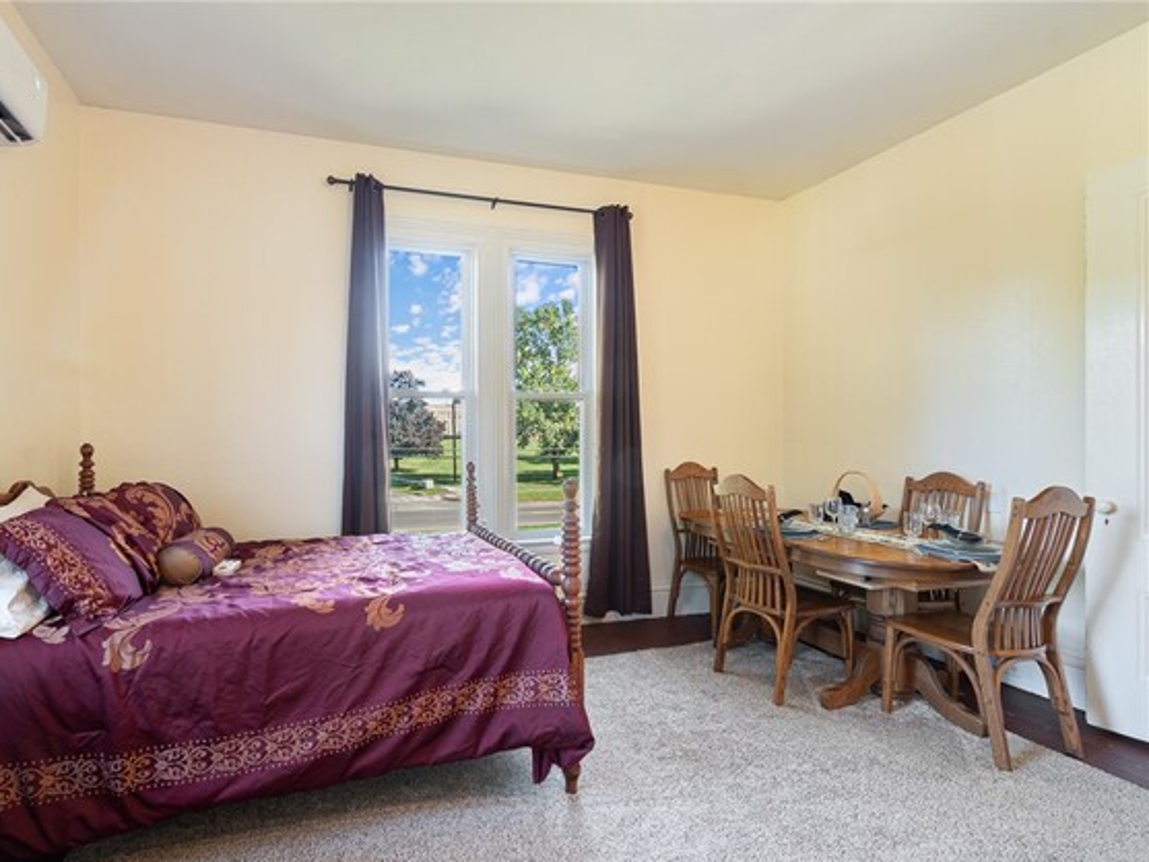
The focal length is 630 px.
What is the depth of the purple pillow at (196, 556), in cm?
225.0
